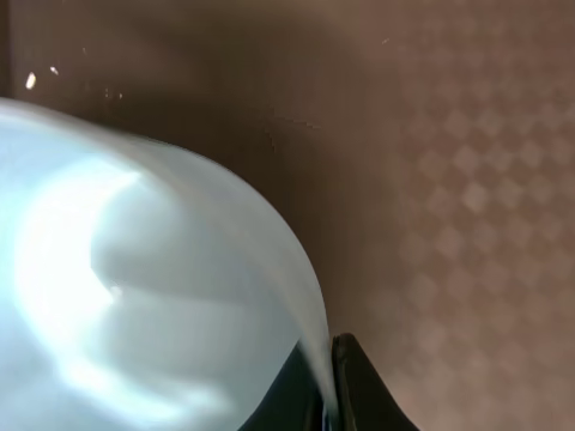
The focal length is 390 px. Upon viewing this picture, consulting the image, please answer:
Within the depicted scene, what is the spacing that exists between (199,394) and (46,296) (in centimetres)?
6.2

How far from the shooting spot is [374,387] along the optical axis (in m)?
0.065

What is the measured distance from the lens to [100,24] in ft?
0.534

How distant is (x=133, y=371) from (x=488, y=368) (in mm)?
138

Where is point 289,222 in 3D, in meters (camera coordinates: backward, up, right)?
(-0.156, -0.003, 0.001)

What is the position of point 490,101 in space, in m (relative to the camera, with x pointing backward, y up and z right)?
(-0.180, 0.055, 0.098)

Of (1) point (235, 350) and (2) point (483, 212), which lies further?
(2) point (483, 212)

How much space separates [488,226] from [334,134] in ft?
0.263

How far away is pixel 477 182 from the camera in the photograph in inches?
6.70

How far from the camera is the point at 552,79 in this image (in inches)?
7.36

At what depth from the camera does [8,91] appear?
0.153 metres

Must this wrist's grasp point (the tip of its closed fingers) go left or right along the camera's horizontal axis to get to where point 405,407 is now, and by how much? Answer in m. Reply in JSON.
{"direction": "right", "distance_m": 0.038}

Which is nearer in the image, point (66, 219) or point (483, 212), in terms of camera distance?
point (66, 219)

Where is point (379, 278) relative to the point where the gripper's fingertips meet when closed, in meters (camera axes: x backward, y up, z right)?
(-0.061, 0.008, 0.030)

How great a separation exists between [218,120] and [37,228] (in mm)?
75

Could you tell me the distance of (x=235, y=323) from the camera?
145 millimetres

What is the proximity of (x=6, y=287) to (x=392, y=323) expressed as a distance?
0.137 m

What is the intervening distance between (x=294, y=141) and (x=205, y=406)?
0.348 feet

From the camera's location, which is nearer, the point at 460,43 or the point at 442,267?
the point at 442,267

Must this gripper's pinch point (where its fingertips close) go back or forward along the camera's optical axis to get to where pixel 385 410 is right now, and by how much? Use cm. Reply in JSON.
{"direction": "back", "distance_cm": 3.7}

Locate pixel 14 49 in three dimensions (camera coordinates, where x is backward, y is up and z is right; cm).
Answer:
(-15.6, 6.3, -10.3)

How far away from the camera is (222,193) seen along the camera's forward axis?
15.2 centimetres

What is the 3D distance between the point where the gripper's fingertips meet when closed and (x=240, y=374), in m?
0.058

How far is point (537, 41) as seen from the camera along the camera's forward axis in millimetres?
190

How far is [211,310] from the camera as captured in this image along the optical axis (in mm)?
145
